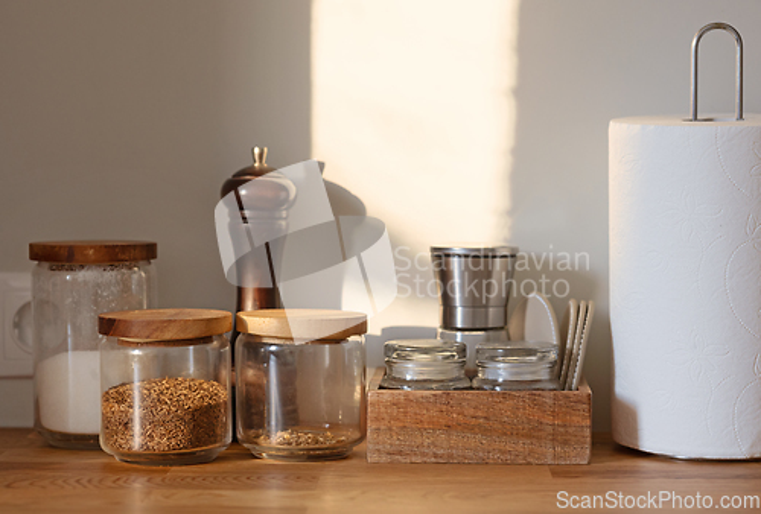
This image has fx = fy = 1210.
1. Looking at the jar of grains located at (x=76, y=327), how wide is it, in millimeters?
98
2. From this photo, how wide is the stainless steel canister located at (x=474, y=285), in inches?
2.7
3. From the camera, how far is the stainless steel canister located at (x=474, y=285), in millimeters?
982
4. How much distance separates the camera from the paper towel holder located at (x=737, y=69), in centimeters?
97.6
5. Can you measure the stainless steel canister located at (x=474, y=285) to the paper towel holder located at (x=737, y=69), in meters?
0.274
